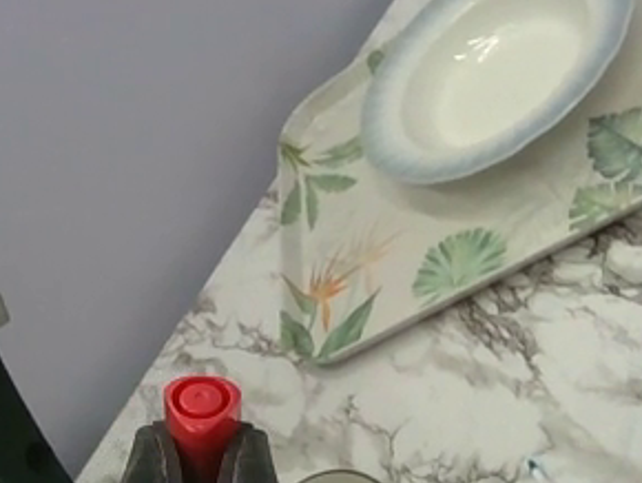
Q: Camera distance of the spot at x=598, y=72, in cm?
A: 54.5 centimeters
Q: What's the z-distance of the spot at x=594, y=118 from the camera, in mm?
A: 584 millimeters
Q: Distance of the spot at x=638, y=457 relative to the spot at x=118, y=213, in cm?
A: 48.8 centimeters
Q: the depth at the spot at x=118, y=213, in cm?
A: 76.4 centimeters
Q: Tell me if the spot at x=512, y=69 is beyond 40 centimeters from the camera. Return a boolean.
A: true
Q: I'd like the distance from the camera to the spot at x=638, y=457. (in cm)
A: 43.9 centimeters
